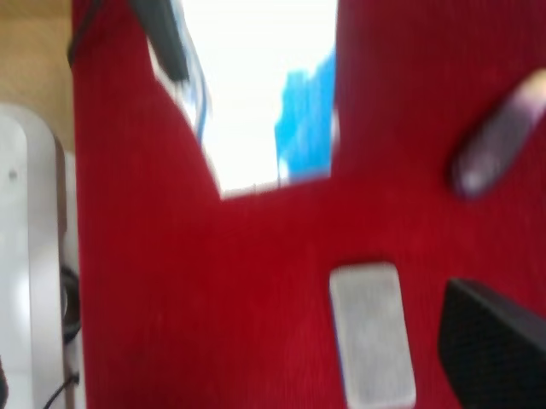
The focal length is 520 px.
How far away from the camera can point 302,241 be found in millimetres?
447

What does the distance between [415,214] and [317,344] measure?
0.467 ft

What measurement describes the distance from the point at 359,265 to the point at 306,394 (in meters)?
0.114

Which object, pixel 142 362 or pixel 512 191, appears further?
pixel 512 191

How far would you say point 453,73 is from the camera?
1.619 feet

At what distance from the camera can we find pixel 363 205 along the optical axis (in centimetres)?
45.9

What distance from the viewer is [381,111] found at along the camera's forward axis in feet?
1.570

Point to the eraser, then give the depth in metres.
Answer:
(371,329), 0.419 metres

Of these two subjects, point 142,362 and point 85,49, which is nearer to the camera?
point 142,362

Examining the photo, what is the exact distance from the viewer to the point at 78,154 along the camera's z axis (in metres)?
0.446

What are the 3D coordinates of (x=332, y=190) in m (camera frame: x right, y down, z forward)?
(0.048, -0.022, 0.459)

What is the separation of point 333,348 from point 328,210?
0.116 metres

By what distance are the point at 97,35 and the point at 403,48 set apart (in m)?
0.279

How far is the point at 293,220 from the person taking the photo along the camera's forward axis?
450mm

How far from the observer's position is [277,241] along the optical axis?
1.460ft

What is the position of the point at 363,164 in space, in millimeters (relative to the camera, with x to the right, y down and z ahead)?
(76, -45, 467)

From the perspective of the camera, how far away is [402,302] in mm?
431

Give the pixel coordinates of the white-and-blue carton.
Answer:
(257,94)
